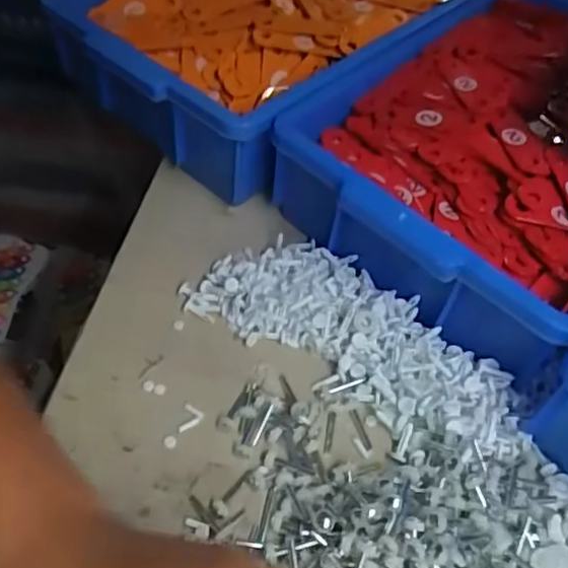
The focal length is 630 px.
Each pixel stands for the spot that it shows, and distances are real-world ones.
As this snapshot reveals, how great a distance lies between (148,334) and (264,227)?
0.418 feet

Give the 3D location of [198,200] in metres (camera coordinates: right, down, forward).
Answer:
(-0.070, -0.068, 0.507)

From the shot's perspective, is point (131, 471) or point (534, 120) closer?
point (131, 471)

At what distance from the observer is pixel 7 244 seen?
119.3cm

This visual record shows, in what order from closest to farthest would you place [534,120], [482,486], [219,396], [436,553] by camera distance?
[436,553] → [482,486] → [219,396] → [534,120]

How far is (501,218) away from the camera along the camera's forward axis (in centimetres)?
42.5

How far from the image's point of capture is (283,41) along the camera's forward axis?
502 millimetres

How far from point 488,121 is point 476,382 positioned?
0.20m

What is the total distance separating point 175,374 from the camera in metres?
0.42

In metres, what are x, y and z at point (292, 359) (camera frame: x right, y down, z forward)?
(0.006, 0.051, 0.438)

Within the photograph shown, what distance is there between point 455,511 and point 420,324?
13.1cm

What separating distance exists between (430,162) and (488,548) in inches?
9.91

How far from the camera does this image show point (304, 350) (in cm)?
44.2

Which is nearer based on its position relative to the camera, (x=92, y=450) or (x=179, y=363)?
(x=92, y=450)

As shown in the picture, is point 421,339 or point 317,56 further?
point 317,56

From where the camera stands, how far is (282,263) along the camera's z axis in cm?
46.8

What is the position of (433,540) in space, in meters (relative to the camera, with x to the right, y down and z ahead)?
(0.077, 0.131, 0.340)

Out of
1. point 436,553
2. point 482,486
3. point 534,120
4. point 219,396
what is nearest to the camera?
point 436,553

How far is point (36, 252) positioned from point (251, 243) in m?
0.82

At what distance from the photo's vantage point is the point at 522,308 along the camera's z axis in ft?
1.21

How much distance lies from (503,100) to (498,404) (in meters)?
0.23

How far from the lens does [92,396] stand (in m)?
0.41

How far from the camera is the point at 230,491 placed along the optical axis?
1.254 ft
